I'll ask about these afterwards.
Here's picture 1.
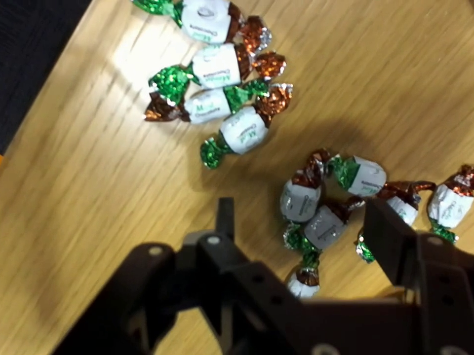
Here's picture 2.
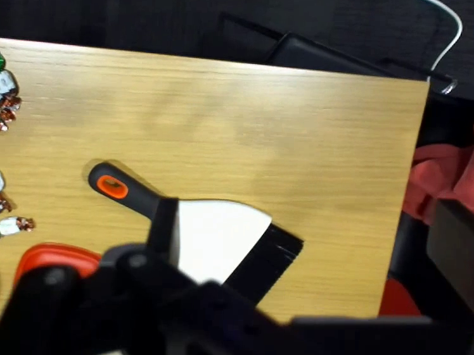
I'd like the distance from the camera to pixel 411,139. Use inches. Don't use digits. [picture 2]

twenty-five inches

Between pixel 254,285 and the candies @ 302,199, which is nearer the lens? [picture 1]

pixel 254,285

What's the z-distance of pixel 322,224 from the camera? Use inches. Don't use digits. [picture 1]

eight inches

